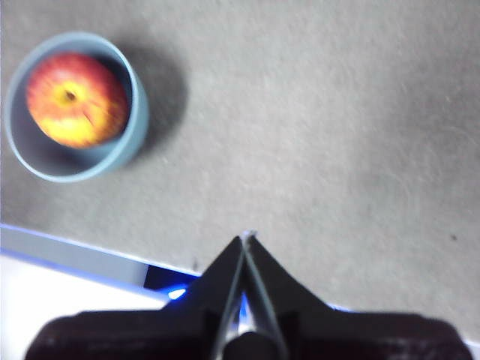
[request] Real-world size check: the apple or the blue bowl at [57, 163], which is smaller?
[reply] the apple
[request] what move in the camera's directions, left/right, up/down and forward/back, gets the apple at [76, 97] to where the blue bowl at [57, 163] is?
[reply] 2.8 centimetres left, 5.1 centimetres down and 2.3 centimetres forward
